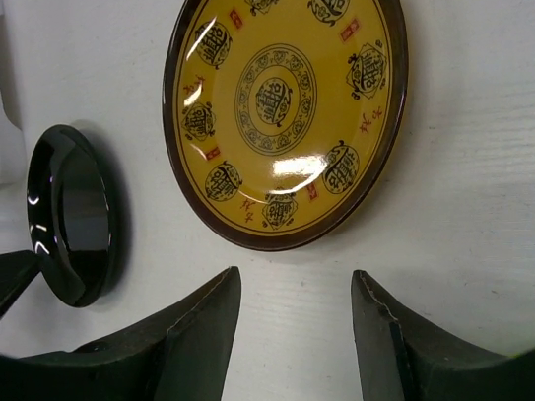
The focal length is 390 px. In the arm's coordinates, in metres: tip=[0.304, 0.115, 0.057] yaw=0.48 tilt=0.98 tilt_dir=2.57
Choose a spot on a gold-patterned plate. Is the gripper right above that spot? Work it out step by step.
Gold-patterned plate: pixel (286, 84)
Where the gripper would land: (350, 265)
Gap right in the image ≈ -0.033 m
Gap up in the image ≈ 0.087 m
Image right, in the arm's axes = (cos(yaw), sin(yaw)) = (cos(0.48), sin(0.48)) = (0.887, 0.462)
Image up, in the arm's axes = (-sin(yaw), cos(yaw)) = (-0.462, 0.887)
Move = gap right × image right + gap up × image up = -0.033 × (0.887, 0.462) + 0.087 × (-0.462, 0.887) = (-0.069, 0.062) m
New position = tip + move = (0.304, 0.115) + (-0.069, 0.062) = (0.235, 0.177) m
Distance to move = √((-0.069)² + 0.062²) = 0.093 m
Lined up (within 0.02 m)? 0.093 ≥ 0.02, so no
